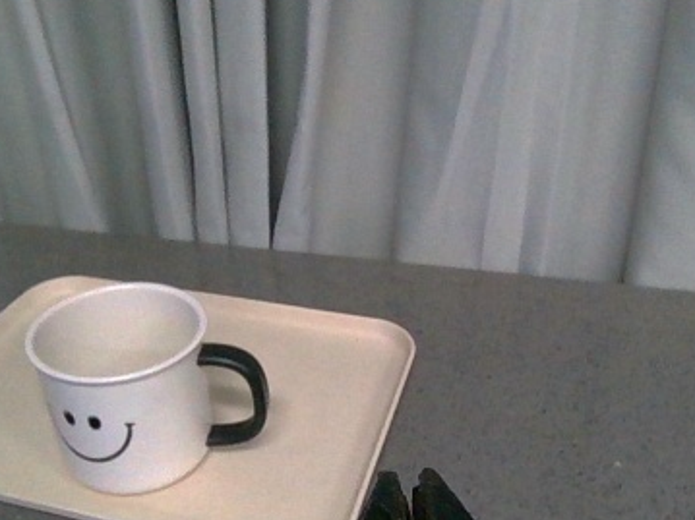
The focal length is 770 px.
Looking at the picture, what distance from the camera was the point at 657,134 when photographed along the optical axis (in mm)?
567

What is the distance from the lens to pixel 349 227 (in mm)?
679

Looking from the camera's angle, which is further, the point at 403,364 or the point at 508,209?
the point at 508,209

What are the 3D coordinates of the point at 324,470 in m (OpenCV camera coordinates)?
(-0.013, 0.122, 0.438)

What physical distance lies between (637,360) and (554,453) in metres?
0.13

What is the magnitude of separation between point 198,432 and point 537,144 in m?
0.33

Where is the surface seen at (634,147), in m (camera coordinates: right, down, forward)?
(0.219, -0.085, 0.595)

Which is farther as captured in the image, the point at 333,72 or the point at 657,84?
the point at 333,72

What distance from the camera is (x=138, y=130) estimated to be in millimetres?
681

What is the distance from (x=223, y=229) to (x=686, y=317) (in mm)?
395

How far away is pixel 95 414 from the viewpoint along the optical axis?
38.0 centimetres

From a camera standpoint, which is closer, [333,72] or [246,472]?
[246,472]

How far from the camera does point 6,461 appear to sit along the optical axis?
1.462 ft

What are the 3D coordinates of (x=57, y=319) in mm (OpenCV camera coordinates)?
(-160, 33, 423)

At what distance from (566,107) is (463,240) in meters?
0.13

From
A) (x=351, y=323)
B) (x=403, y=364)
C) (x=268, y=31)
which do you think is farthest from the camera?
(x=268, y=31)

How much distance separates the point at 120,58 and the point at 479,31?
30.2 centimetres

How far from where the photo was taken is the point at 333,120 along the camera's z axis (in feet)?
2.06

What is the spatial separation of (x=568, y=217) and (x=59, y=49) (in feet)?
1.45

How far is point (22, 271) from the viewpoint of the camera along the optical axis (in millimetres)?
668

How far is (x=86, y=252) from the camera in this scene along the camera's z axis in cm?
69.8

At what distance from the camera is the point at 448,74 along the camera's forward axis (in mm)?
562

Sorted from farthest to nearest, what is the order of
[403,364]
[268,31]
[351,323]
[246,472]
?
[268,31], [351,323], [403,364], [246,472]
